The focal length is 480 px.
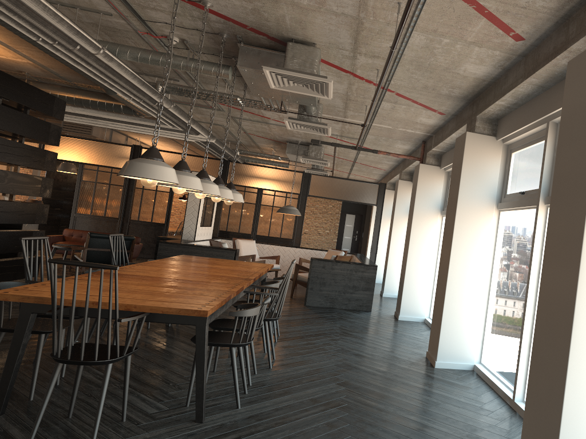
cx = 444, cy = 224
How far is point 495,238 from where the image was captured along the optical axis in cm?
550

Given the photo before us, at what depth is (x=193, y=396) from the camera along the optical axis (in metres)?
3.59

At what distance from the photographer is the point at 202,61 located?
499 centimetres

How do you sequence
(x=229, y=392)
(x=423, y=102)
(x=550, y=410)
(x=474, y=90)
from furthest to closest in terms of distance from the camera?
(x=423, y=102), (x=474, y=90), (x=229, y=392), (x=550, y=410)

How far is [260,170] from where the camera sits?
1201 cm

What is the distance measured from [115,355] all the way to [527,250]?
3.35 meters

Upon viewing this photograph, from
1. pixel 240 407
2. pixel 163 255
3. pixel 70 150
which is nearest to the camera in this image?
pixel 240 407

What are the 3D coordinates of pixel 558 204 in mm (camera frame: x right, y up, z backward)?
(713, 125, -2974)

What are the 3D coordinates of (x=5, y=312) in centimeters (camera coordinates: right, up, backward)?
(-484, -98, -526)

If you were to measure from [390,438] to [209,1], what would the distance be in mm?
3697

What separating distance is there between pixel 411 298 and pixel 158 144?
10.00m

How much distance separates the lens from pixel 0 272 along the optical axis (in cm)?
615

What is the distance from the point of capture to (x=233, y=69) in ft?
18.4

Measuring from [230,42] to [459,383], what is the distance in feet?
13.5

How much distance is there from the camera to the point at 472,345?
5.39 m

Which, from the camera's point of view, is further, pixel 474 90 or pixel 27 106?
pixel 27 106

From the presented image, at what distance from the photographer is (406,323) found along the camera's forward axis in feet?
25.5

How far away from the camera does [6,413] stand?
9.65 feet

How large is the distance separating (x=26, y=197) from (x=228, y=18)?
15.5 m

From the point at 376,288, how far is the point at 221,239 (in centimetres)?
383

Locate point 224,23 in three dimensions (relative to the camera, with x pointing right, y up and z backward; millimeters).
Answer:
(-1992, 1814, -4300)

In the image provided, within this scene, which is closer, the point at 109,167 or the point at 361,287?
the point at 361,287
